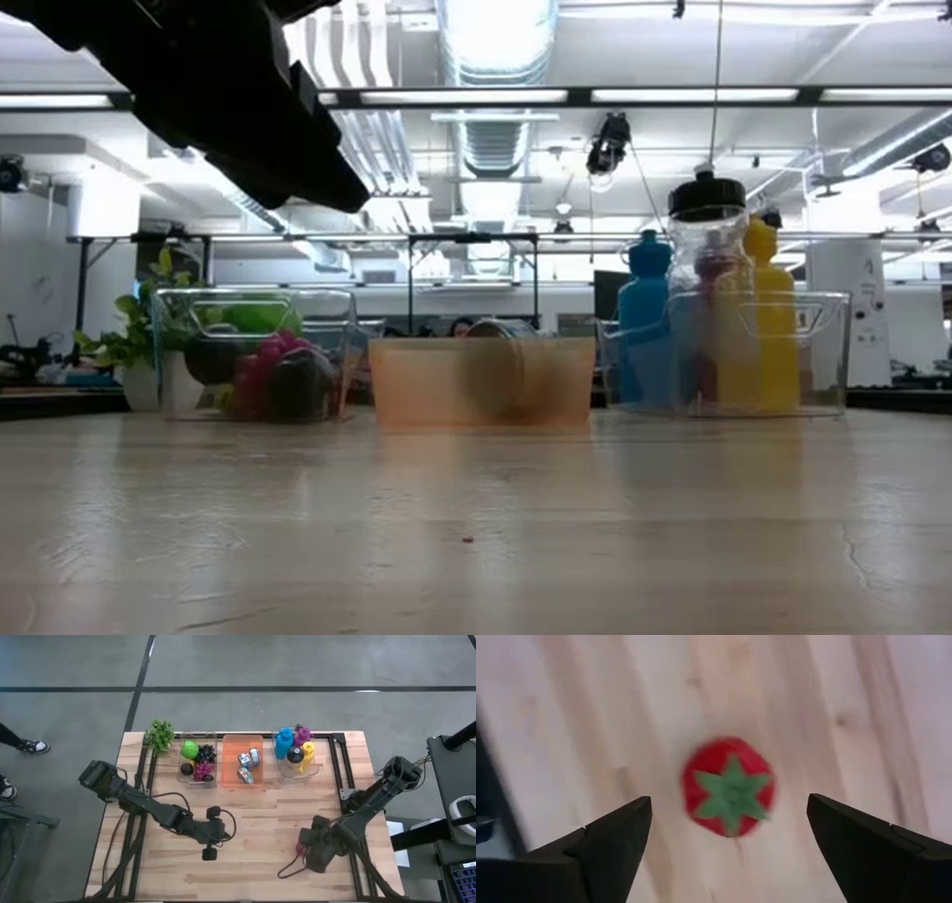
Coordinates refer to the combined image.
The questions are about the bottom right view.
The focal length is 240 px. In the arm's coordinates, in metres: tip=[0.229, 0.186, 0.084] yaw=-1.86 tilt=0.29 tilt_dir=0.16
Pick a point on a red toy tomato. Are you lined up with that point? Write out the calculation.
Red toy tomato: pixel (729, 787)
Going straight down, the gripper lands at: (737, 794)
Gap right in the picture ≈ -0.005 m
Gap up in the picture ≈ 0.005 m
Picture right, in the arm's axes = (cos(yaw), sin(yaw)) = (cos(-1.86), sin(-1.86)) = (-0.285, -0.958)
Picture up, in the arm's axes = (-sin(yaw), cos(yaw)) = (0.958, -0.285)
Move = gap right · picture right + gap up · picture up = -0.005 · (-0.285, -0.958) + 0.005 · (0.958, -0.285) = (0.006, 0.003) m
Goal = tip + move = (0.229, 0.186) + (0.006, 0.003) = (0.235, 0.189) m
Length of the move = √(0.006² + 0.003²) = 0.007 m
Lined up (within 0.02 m)? 0.007 < 0.02, so yes
